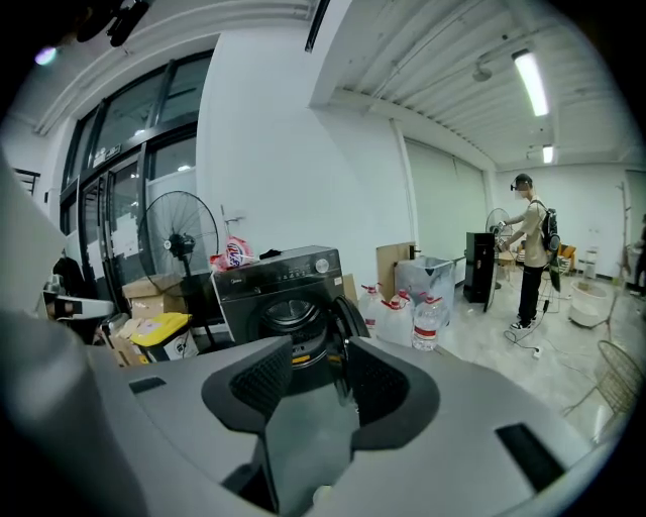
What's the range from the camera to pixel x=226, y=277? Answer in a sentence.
Measured from the camera, pixel x=226, y=277 is 0.60 metres away.
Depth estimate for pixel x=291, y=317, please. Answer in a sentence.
The estimated depth of pixel x=291, y=317 from the camera is 1.02 metres.
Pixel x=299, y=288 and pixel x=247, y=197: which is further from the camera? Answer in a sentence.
Of pixel x=299, y=288 and pixel x=247, y=197, the one farther from the camera is pixel x=247, y=197.
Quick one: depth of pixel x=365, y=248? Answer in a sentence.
Seen from the camera, pixel x=365, y=248 lies at a depth of 1.62 metres.
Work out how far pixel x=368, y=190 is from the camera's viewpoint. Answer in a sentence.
The estimated depth of pixel x=368, y=190 from the camera is 1.57 metres.
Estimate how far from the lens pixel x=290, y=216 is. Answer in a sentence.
From the viewpoint of this photo, pixel x=290, y=216 is 1.36 metres away.
